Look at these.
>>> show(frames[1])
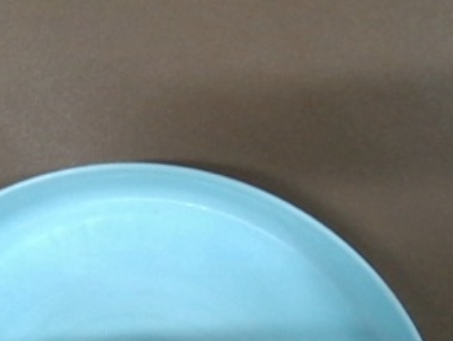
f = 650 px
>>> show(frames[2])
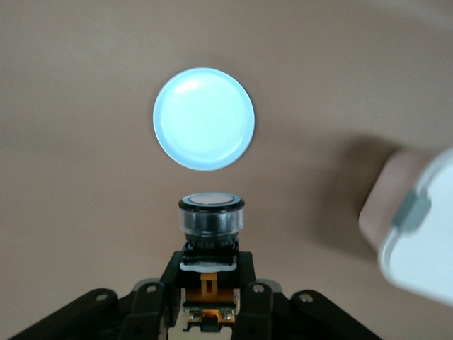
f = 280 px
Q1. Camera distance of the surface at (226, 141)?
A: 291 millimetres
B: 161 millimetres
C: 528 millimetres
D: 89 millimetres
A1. C

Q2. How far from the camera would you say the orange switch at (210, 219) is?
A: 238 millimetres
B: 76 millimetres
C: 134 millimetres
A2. C

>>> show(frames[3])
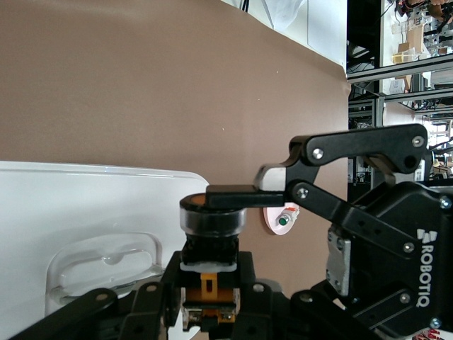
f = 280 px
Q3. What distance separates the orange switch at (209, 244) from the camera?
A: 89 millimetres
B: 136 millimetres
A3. B

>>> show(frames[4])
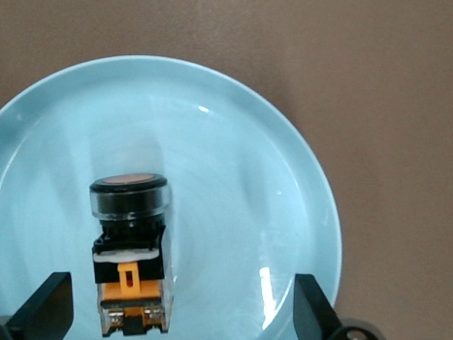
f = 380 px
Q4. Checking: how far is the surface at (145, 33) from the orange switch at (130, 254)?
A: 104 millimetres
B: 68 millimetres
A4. A

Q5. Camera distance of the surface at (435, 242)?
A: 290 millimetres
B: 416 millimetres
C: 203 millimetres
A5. C

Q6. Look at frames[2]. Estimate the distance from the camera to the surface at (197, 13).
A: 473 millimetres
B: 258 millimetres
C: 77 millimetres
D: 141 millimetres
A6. A

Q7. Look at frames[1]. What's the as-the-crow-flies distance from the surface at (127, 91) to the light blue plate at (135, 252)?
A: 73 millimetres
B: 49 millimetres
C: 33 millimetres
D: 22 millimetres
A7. B

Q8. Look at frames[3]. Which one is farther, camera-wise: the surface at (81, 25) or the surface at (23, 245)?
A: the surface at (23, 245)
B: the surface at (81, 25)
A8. B

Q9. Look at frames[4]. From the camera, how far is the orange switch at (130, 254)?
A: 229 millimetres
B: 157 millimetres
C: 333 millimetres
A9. B

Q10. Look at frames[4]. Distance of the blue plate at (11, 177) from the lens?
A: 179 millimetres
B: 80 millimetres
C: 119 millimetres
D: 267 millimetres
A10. A

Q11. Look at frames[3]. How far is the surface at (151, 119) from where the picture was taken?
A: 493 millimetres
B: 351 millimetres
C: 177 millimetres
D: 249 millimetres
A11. A

